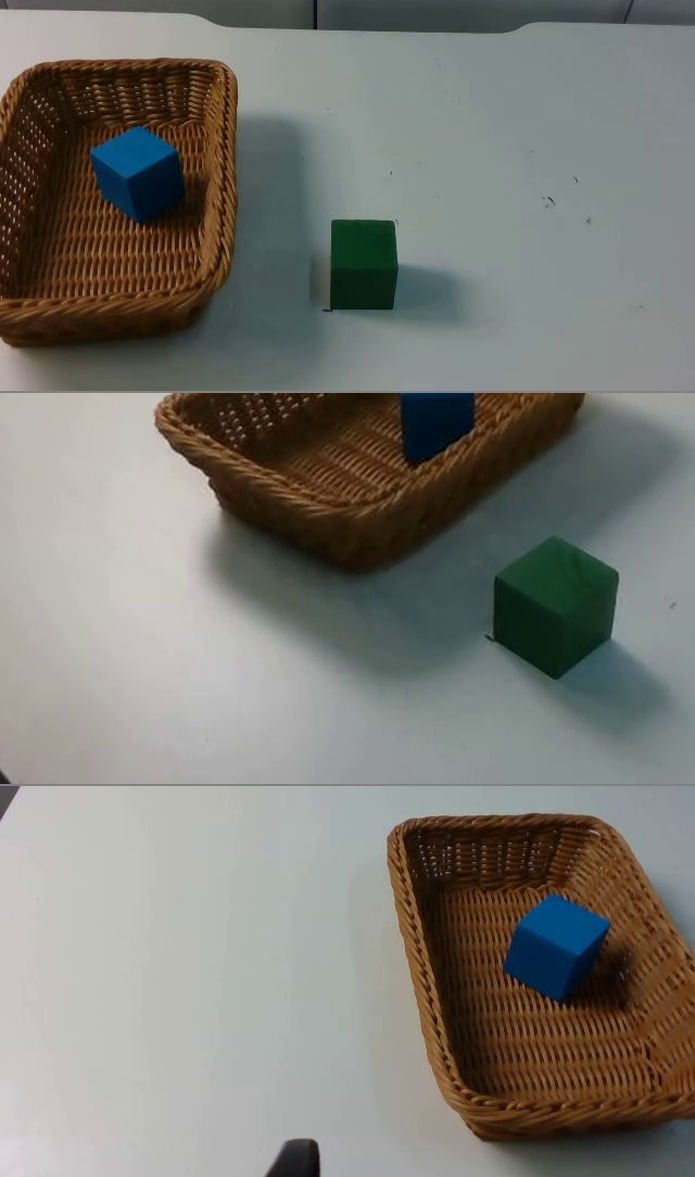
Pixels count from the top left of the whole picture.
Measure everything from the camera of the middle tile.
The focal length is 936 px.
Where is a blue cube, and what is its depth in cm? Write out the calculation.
Location: (436, 400)
Opposite edges: (401, 409), (473, 405)
Apparent size = √((473 - 401)² + (409 - 405)²) = 72 px
Physical size ≈ 4.8 cm
Distance = focal length · physical size / apparent size = 936 · 4.8 / 72 = 62.4 cm
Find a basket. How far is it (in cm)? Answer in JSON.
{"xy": [275, 495], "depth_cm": 54.8}
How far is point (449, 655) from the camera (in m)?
0.546
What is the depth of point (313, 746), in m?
0.504
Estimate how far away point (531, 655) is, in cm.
53.2
